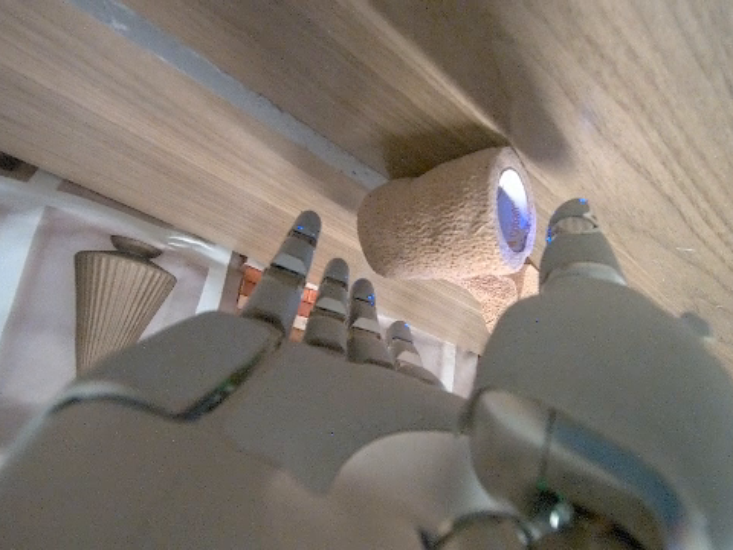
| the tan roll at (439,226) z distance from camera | 5.5 in |
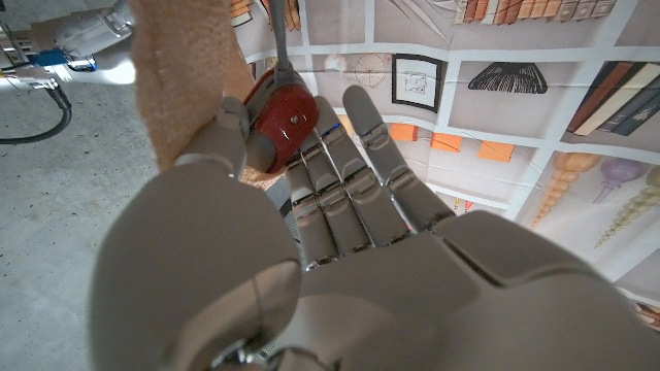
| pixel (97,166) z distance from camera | 29.9 in |
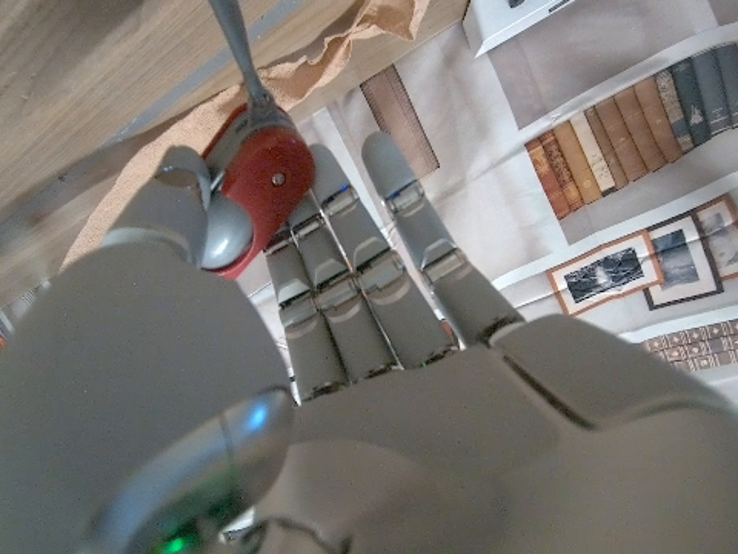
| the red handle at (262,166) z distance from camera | 4.4 in |
